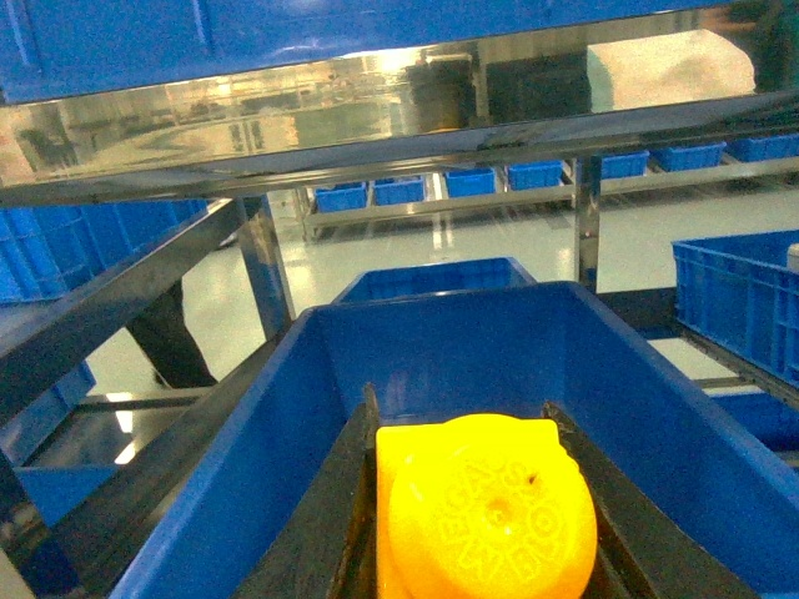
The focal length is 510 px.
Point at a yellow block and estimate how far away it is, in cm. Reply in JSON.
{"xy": [487, 512], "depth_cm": 6.5}
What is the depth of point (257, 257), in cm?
101.1
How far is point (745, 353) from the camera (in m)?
0.785
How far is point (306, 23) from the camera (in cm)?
25.8
